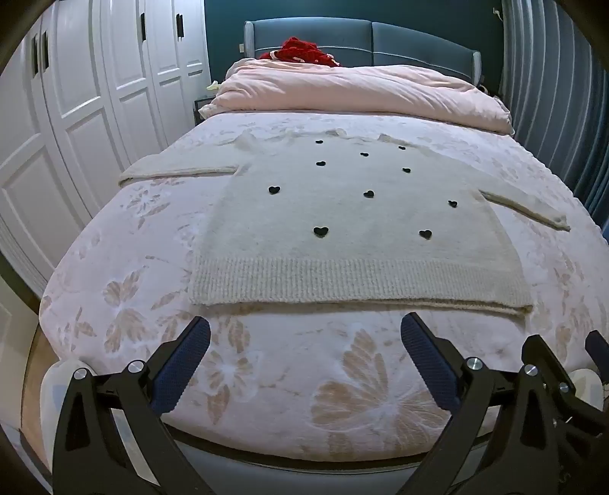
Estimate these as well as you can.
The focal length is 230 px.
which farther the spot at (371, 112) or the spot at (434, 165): the spot at (371, 112)
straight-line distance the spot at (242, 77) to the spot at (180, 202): 0.838 metres
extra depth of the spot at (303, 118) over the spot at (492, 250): 0.460 metres
